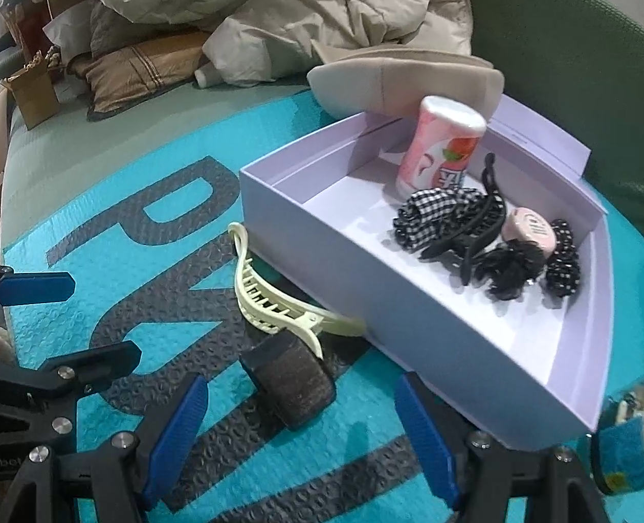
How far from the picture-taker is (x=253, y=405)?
0.469ft

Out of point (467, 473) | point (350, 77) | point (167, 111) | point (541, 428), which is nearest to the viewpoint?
point (467, 473)

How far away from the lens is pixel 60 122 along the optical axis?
37.4 centimetres

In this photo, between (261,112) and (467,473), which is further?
(261,112)

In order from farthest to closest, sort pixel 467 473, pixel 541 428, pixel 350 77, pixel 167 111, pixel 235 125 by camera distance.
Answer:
pixel 167 111 > pixel 235 125 > pixel 350 77 > pixel 541 428 > pixel 467 473

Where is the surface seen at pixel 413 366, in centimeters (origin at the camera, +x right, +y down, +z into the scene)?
(4.8, 5.3, 15.1)

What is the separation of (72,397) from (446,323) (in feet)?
0.481

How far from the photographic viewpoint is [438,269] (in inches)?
7.90

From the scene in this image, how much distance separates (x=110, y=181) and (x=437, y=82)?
0.967 feet

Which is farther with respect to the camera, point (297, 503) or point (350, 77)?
point (350, 77)

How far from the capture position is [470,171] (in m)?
0.281

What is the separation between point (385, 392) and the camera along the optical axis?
151 mm

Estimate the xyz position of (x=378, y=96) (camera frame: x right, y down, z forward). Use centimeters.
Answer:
(4.3, -12.2, 20.7)

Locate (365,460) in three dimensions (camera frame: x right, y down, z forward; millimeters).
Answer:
(23, 95, 129)

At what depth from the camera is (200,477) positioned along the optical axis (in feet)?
0.377

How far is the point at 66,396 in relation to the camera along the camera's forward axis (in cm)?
7.5

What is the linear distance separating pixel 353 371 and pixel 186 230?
0.150 metres

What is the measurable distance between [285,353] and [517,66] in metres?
0.541

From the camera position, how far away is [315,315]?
0.157m

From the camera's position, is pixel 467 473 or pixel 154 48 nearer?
pixel 467 473

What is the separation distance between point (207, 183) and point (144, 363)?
156 millimetres

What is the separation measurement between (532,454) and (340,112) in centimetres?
27.0

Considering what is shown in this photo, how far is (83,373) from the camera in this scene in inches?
3.59
